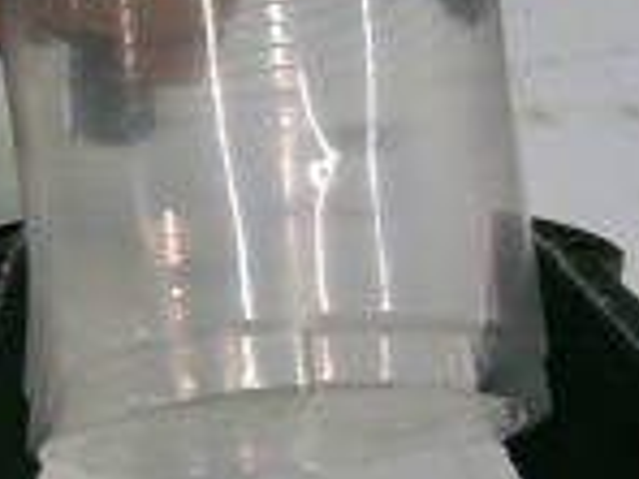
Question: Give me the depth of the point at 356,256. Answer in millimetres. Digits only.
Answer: 76

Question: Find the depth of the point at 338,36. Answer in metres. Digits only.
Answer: 0.079

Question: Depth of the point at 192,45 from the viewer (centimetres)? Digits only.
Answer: 7.5

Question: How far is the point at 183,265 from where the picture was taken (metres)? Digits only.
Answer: 0.074

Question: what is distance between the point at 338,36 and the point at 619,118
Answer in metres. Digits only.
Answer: 0.351

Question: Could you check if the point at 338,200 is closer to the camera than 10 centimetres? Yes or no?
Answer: Yes

